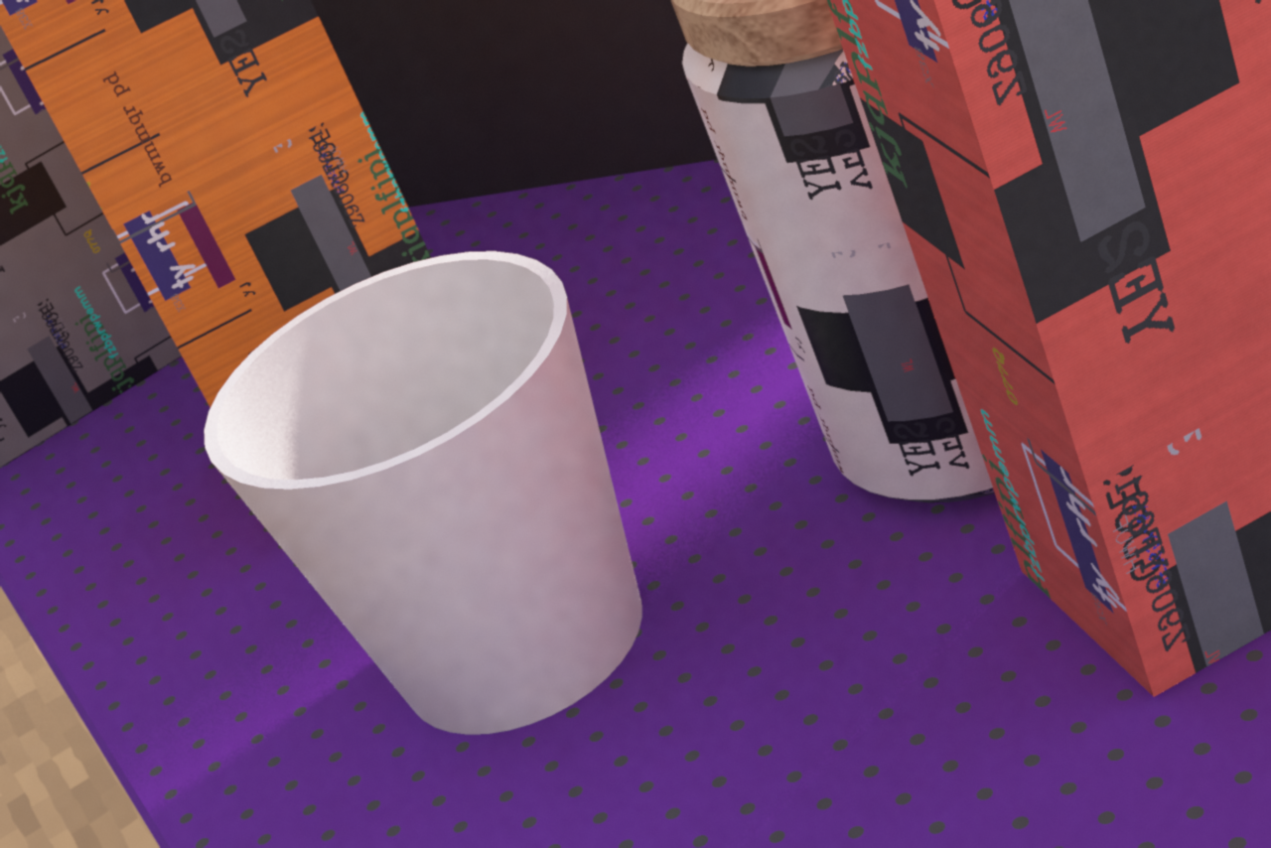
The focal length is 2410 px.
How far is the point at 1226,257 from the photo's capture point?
44.6 cm

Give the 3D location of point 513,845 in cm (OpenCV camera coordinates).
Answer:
(-2.6, 9.1, 51.9)

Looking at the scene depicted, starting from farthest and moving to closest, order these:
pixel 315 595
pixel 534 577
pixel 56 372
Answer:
pixel 56 372
pixel 315 595
pixel 534 577

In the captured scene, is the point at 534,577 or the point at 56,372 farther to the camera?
the point at 56,372

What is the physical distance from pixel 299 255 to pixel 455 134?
16.8 cm

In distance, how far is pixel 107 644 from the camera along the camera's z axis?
25.31 inches

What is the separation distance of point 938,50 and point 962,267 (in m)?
0.061

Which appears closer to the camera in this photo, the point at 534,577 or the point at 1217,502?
the point at 1217,502

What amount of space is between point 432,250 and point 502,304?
0.684 ft

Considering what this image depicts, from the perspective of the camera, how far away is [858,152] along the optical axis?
0.505 m

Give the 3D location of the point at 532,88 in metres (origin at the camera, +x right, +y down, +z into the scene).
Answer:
(-0.032, -0.105, 0.752)

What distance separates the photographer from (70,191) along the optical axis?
0.730 m

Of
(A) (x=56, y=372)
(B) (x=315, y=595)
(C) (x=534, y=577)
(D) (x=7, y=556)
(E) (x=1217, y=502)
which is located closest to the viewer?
(E) (x=1217, y=502)

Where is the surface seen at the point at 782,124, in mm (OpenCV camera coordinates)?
(31, -63, 505)

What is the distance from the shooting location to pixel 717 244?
27.68 inches

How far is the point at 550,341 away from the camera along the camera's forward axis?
1.691 ft

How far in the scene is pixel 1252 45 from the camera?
42.9 centimetres

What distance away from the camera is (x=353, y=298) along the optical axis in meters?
0.568

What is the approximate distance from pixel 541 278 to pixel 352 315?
0.055 meters

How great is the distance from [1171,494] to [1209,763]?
0.173 ft

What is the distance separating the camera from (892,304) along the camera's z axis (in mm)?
526

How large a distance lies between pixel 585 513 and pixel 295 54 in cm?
14.5

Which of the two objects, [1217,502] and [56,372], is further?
[56,372]
